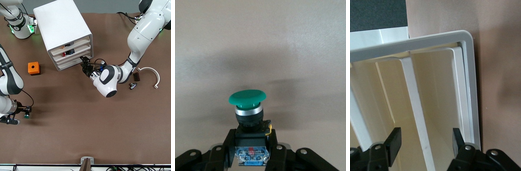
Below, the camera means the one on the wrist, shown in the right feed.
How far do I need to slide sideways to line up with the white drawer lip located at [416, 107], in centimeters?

1.3 centimetres left

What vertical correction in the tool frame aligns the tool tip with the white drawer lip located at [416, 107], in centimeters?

3.6 centimetres up

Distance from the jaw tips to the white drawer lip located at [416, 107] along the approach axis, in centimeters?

1.3 centimetres

